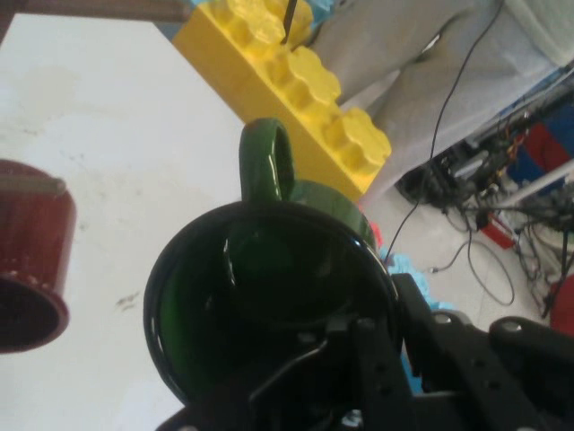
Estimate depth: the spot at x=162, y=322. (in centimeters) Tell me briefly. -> Depth: 18.8 cm.
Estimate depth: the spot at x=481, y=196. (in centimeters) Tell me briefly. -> Depth: 243.0 cm.
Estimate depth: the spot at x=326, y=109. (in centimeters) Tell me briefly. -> Depth: 104.4 cm.
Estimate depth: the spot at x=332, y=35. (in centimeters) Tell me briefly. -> Depth: 104.6 cm.
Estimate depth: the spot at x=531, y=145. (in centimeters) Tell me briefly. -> Depth: 253.6 cm.
